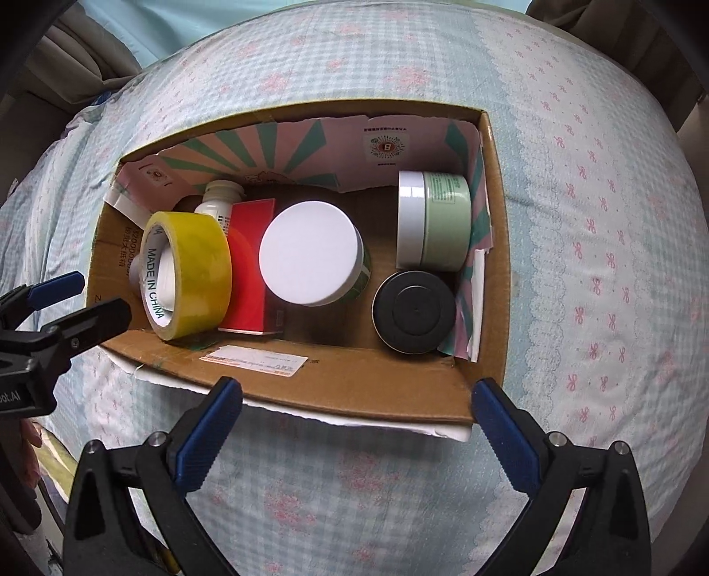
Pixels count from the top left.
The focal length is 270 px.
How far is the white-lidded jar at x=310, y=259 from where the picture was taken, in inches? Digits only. 6.5
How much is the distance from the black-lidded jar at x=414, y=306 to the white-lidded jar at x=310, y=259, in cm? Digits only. 6.9
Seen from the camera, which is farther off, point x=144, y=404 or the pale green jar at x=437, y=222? point x=144, y=404
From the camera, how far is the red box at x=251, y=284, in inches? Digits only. 7.3
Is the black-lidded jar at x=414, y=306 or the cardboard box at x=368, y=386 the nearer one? cardboard box
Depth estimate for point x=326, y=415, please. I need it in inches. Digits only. 4.5
